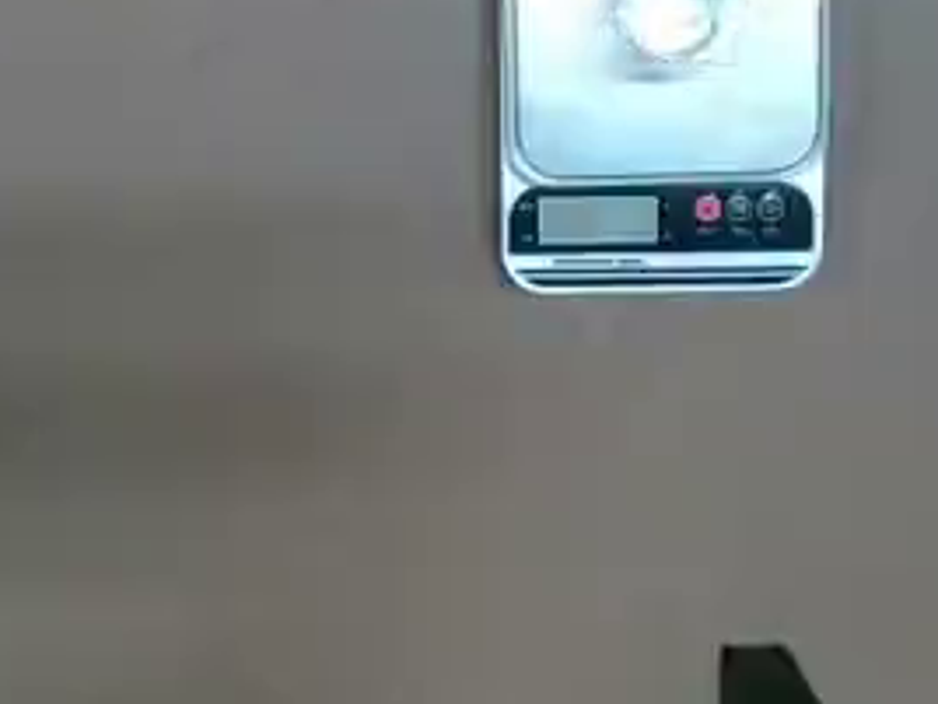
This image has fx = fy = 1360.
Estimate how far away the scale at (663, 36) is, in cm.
60.0
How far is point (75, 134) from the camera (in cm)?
64.1
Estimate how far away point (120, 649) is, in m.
0.673
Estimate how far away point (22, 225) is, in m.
0.648
